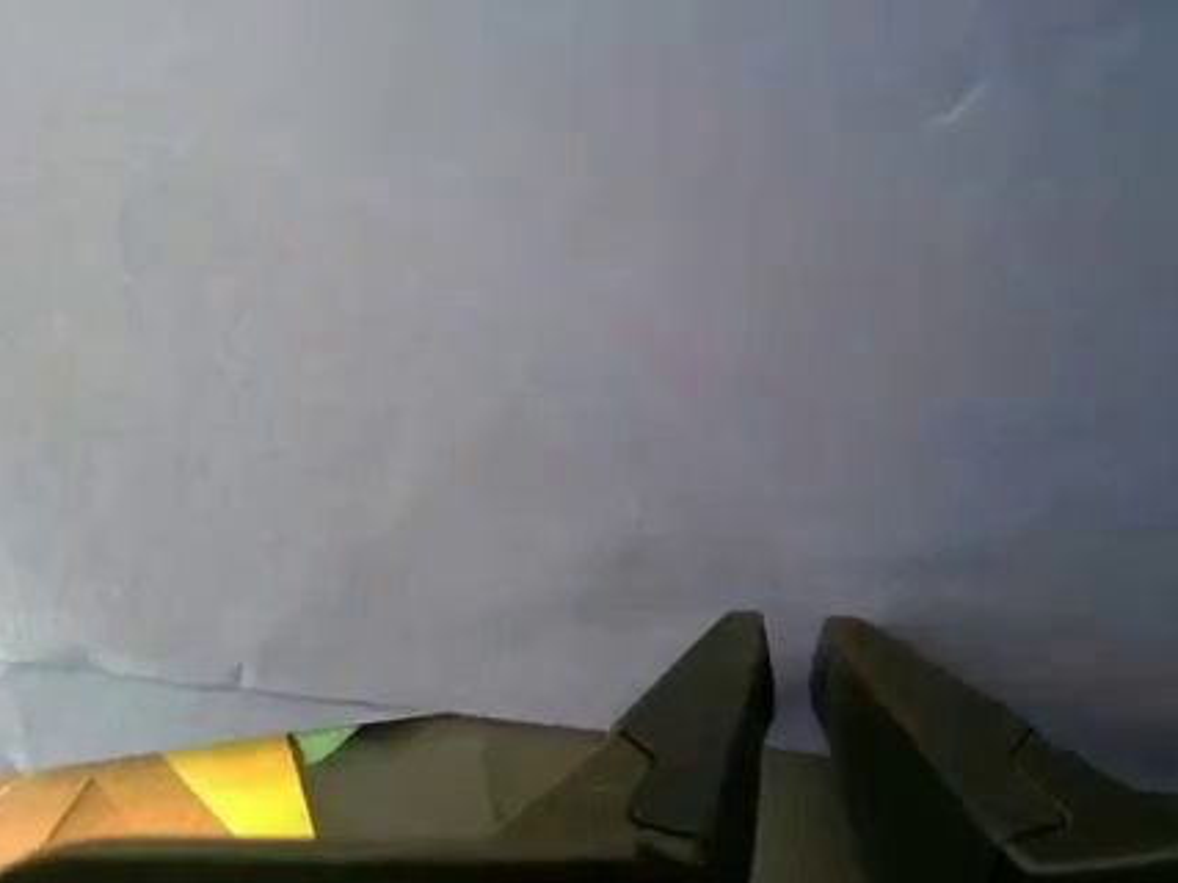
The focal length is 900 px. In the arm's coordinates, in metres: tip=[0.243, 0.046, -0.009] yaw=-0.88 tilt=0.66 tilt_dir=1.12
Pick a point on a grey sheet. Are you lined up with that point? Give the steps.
Grey sheet: at (426, 340)
Where the gripper would land if lowered vertically: (789, 660)
Error right in the picture ≈ -0.055 m
Error up in the picture ≈ 0.049 m
Picture right, in the arm's axes = (cos(yaw), sin(yaw)) = (cos(-0.88), sin(-0.88)) = (0.637, -0.771)
Picture up, in the arm's axes = (-sin(yaw), cos(yaw)) = (0.771, 0.637)
Move = error right · picture right + error up · picture up = -0.055 · (0.637, -0.771) + 0.049 · (0.771, 0.637) = (0.003, 0.074) m
Target = tip + move = (0.243, 0.046) + (0.003, 0.074) = (0.246, 0.120) m
Length of the move = √(0.003² + 0.074²) = 0.074 m
Lined up (within 0.02 m)? 0.074 ≥ 0.02, so no
